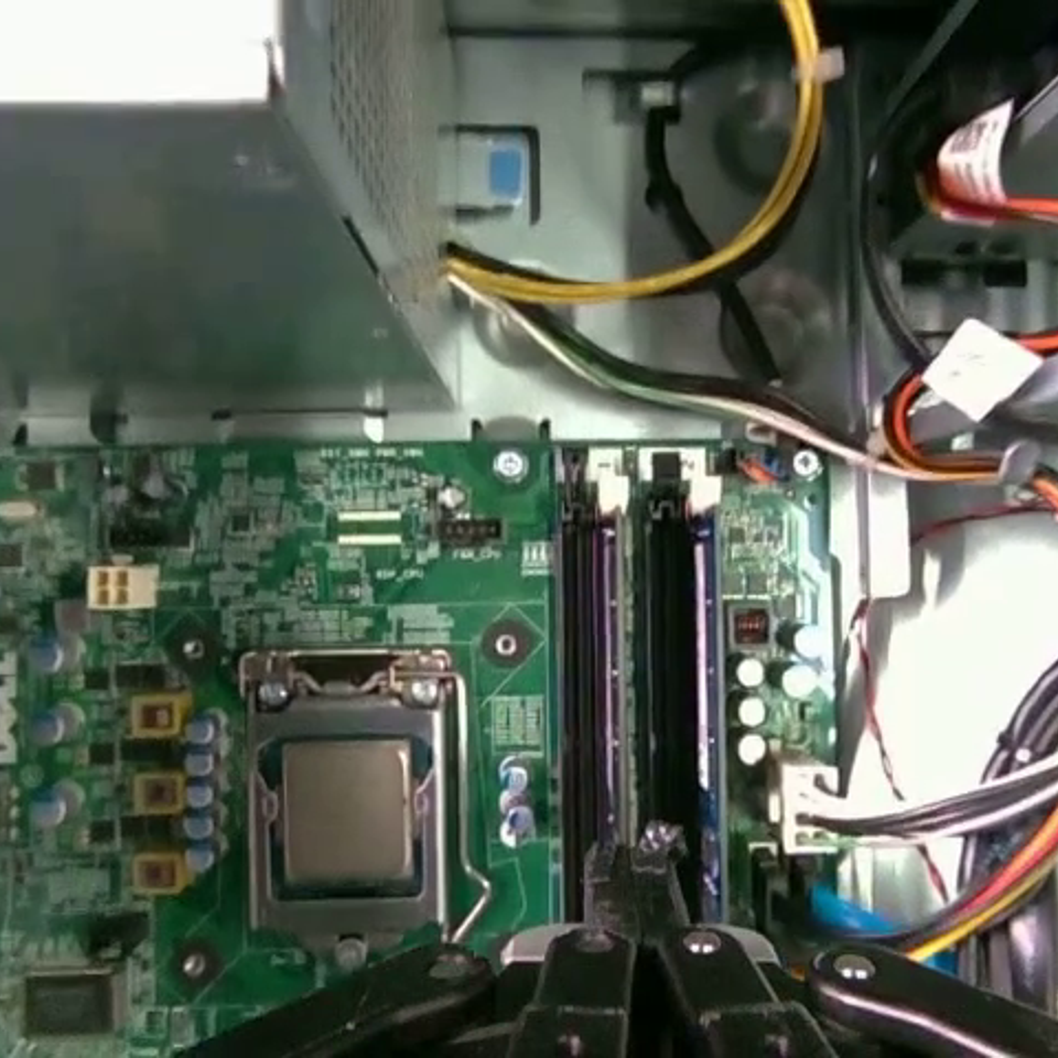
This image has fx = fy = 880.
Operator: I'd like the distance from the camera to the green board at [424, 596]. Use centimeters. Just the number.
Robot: 21
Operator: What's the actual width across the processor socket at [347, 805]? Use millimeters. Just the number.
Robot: 31
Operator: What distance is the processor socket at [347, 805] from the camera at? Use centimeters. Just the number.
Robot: 20
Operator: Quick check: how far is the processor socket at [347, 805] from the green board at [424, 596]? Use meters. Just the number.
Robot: 0.05
